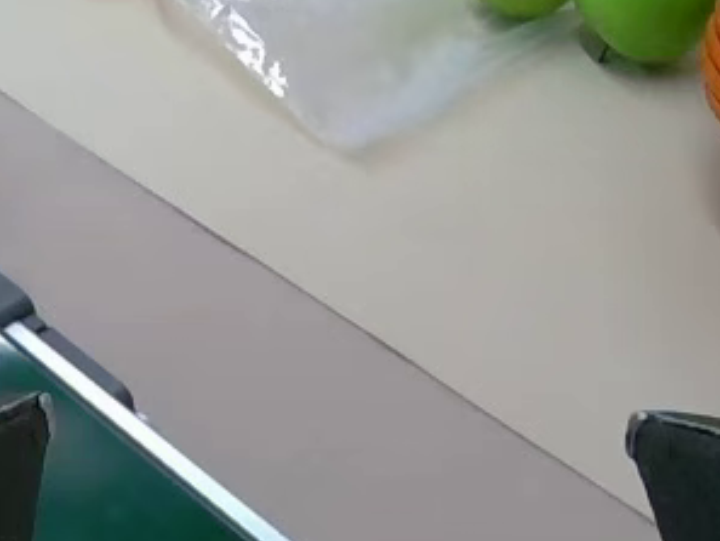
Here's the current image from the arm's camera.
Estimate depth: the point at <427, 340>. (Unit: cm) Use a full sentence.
The camera is separated from the point at <427, 340> by 37.6 centimetres.
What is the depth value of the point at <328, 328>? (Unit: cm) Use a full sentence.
From the lens, the point at <328, 328> is about 37.8 centimetres away.
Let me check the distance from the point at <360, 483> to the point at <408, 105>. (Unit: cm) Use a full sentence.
The 3D distance between the point at <360, 483> and the point at <408, 105> comes to 23.2 centimetres.
